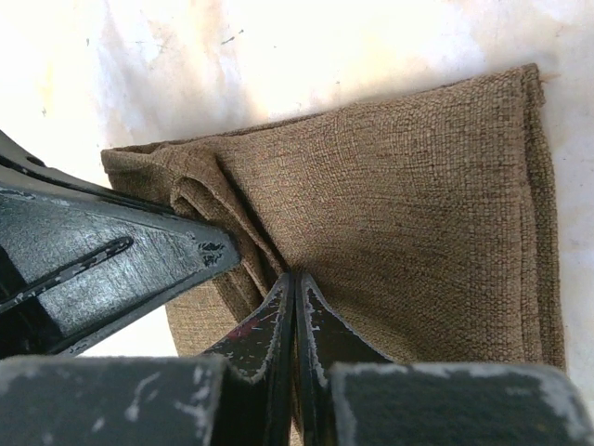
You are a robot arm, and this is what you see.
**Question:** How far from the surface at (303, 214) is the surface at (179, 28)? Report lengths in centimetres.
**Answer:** around 8.9cm

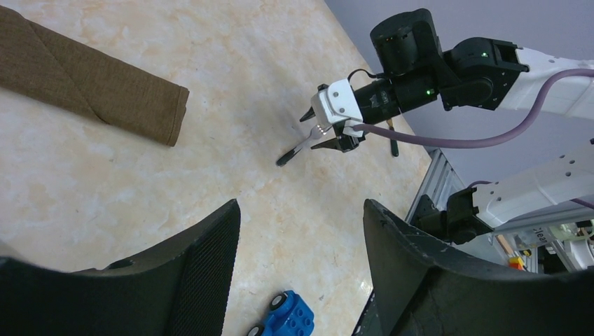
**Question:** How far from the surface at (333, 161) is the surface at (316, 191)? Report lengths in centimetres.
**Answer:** around 8.2cm

